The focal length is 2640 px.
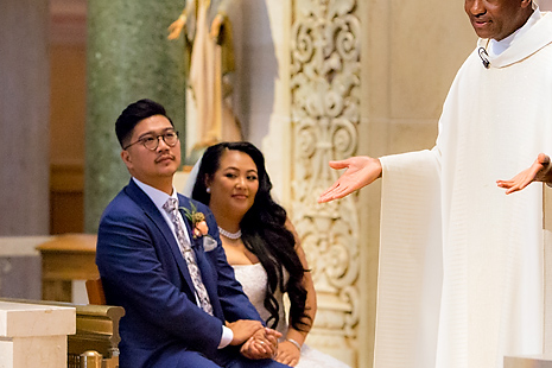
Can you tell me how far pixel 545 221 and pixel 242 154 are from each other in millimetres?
3111

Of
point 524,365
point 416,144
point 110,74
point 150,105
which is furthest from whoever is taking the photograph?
point 110,74

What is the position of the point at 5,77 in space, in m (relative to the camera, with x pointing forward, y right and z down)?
(19.75, -2.02, -0.79)

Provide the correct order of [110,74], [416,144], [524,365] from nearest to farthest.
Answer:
1. [524,365]
2. [416,144]
3. [110,74]

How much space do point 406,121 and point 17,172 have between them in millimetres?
7401

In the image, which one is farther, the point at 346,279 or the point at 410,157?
the point at 346,279

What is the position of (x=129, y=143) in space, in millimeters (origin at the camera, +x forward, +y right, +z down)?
(8438, -466, -131)

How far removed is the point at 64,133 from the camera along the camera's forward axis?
27033 millimetres

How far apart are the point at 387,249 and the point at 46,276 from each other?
6.64 meters

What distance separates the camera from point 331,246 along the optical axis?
13.2m

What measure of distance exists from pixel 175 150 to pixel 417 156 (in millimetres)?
1186

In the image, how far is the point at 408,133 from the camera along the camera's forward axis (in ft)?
42.8

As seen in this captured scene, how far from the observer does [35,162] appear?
20.2 m

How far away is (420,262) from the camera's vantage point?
24.7 feet

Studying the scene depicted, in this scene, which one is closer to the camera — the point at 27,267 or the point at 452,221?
the point at 452,221

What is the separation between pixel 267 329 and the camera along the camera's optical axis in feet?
28.6

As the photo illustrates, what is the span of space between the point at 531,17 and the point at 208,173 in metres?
3.00

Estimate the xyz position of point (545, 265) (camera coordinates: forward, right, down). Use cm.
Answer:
(676, 69, 21)

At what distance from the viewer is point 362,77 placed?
13.0m

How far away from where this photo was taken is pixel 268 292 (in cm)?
989

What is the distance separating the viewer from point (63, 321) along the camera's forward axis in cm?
693

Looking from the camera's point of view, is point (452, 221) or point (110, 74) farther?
point (110, 74)

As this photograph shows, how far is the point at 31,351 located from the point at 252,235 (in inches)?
127
